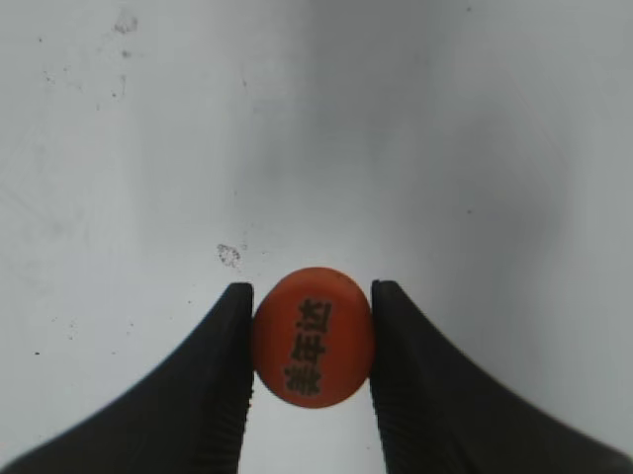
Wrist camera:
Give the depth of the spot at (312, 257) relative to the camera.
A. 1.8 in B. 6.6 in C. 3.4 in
B
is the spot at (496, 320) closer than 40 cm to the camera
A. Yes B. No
A
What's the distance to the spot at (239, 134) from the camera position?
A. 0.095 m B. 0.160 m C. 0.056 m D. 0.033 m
B
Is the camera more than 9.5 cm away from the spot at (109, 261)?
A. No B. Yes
B
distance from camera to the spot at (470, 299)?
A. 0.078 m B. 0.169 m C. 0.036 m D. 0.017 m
B
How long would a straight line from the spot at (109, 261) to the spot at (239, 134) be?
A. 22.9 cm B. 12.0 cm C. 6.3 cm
C
